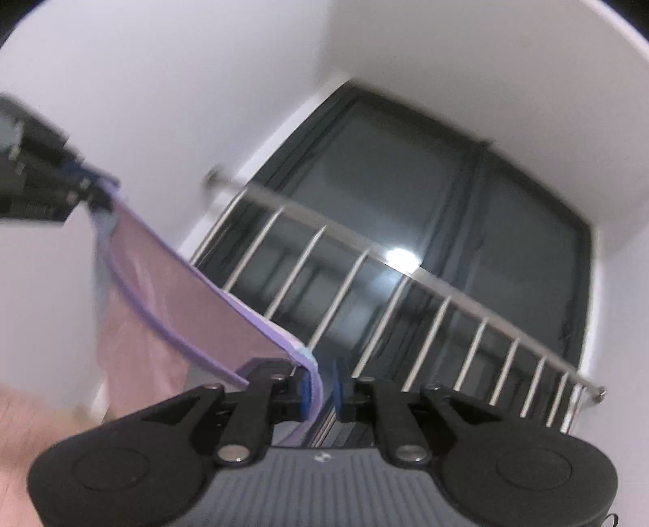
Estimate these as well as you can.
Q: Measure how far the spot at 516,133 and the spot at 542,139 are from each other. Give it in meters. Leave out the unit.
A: 0.124
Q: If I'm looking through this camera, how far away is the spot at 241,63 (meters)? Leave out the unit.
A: 0.643
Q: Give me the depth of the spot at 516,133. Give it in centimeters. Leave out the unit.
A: 96.9
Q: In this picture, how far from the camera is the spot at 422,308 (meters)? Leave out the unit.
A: 0.856
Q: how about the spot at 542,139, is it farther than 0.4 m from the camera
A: Yes.
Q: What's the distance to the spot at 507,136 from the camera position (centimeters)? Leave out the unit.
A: 101.0
